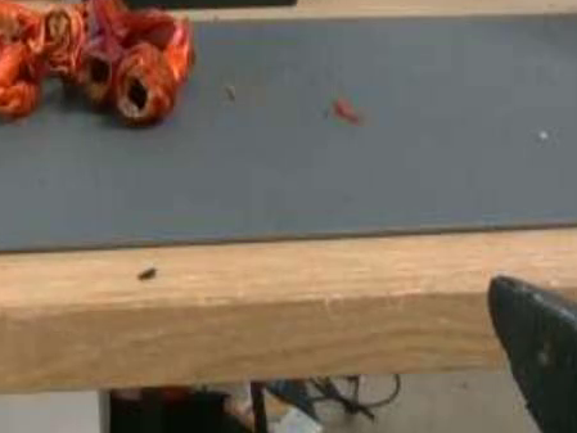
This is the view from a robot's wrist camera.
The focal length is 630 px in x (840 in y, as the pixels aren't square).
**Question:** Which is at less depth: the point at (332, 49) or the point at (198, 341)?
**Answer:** the point at (198, 341)

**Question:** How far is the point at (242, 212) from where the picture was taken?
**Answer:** 21.8 centimeters

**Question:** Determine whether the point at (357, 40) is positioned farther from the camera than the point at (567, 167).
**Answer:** yes

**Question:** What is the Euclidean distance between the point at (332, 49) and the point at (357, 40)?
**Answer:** 4.0 centimeters

